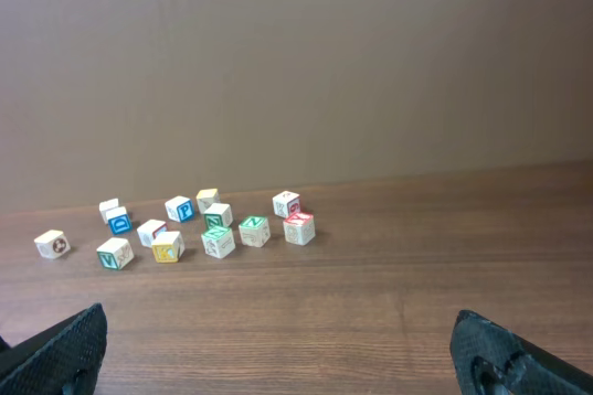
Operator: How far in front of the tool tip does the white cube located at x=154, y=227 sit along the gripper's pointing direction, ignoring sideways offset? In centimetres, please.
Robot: 36.7 centimetres
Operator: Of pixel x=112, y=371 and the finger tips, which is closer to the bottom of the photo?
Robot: pixel x=112, y=371
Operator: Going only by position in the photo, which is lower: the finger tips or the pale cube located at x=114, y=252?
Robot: the finger tips
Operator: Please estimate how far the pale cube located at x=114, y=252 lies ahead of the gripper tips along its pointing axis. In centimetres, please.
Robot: 31.9 centimetres
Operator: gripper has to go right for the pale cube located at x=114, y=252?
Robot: no
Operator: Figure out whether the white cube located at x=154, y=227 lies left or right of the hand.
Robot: left
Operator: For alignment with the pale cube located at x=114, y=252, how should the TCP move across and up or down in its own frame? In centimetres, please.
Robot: 21.7 centimetres left, 18.8 centimetres down
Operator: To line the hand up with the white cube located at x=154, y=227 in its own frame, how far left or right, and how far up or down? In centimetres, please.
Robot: 17.9 centimetres left, 17.9 centimetres down
